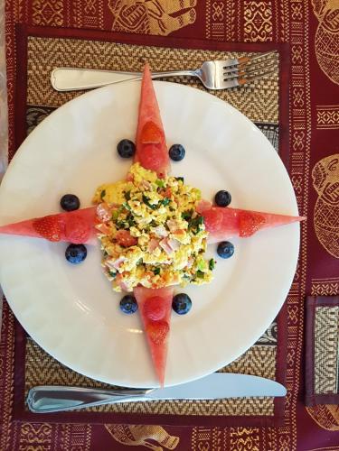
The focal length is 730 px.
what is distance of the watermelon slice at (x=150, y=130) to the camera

59.4 cm

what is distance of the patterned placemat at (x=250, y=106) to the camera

65.0 cm

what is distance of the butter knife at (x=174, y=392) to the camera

63.9 cm

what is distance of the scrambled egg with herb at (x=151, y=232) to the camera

60.2 cm

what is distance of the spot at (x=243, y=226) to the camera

60.3 cm

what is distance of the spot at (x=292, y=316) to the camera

66.4 cm

